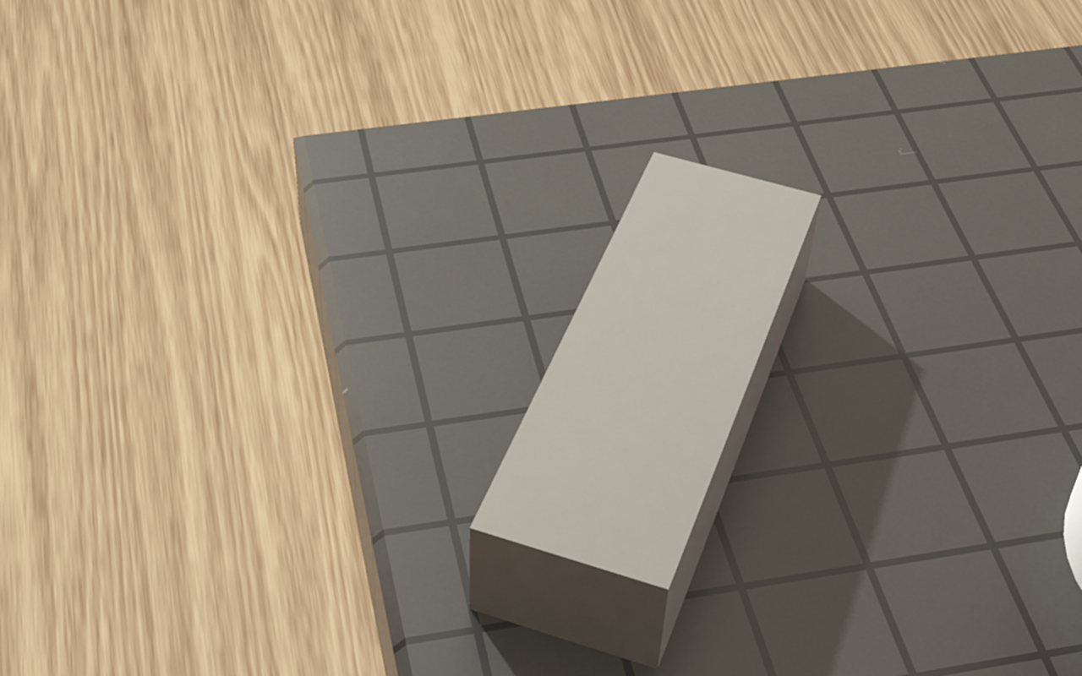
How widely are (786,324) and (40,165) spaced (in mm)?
1436

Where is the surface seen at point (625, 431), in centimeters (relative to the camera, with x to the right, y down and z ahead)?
(1.3, 1.4, 29.1)

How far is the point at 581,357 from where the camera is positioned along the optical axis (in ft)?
0.989

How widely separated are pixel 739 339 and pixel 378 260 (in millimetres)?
74

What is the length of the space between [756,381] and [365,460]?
6.5 centimetres

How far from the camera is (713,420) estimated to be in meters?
0.293

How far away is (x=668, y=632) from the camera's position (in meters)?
0.286

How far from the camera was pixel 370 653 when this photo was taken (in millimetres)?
1340

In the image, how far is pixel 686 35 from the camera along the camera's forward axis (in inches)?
72.14

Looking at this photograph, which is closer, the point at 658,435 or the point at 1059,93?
the point at 658,435

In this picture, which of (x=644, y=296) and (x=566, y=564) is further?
(x=644, y=296)

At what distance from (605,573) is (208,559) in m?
1.152

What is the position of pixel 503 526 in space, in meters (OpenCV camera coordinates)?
(-0.005, 0.028, 0.278)

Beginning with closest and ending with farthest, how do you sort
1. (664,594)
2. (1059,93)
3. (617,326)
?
(664,594)
(617,326)
(1059,93)

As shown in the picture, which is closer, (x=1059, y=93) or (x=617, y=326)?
(x=617, y=326)

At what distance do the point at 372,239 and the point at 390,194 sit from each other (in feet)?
0.041

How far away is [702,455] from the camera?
288mm

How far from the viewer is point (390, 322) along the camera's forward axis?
0.334m

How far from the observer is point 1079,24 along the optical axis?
1865 mm

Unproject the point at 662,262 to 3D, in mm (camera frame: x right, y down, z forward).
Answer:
(20, -13, 317)

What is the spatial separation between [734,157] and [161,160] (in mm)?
1378

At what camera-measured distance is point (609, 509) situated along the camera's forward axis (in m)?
0.281

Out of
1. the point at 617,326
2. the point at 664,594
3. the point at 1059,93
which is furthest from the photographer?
the point at 1059,93
